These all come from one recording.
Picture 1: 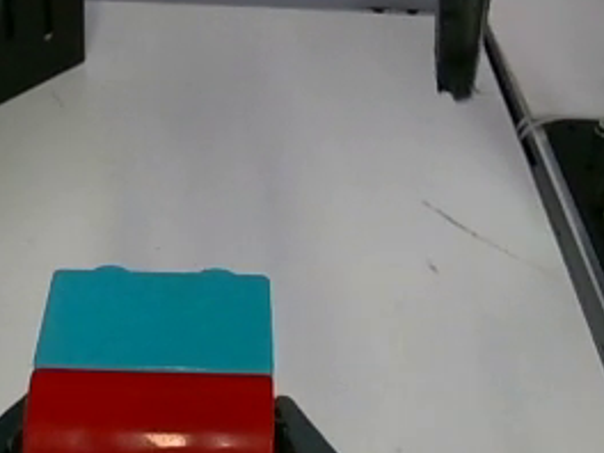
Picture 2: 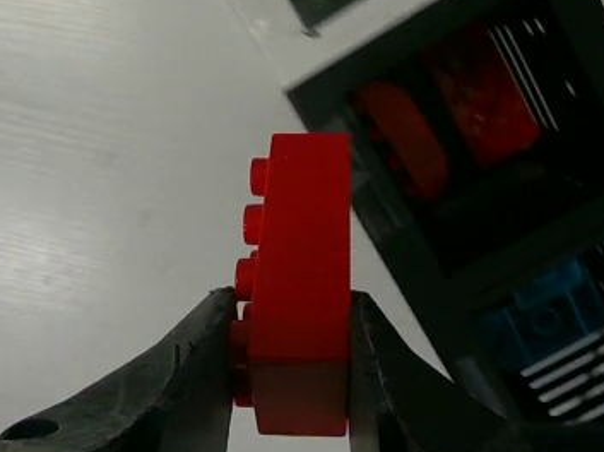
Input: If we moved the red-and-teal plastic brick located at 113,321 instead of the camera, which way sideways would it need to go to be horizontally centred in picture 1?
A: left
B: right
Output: B: right
